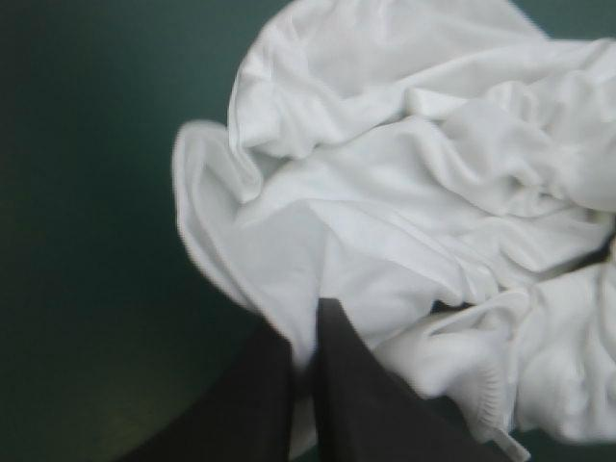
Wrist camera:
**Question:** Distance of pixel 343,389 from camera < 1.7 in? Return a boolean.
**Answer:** False

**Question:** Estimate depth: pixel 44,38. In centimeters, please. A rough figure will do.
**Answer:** Approximately 28 cm.

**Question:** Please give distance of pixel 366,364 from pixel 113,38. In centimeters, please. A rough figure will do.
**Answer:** I get 26 cm.

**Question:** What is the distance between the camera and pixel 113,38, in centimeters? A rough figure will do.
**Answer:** 28 cm, roughly.

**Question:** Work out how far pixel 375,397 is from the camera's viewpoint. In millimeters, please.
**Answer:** Depth: 75 mm.

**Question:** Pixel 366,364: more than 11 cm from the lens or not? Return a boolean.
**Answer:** False

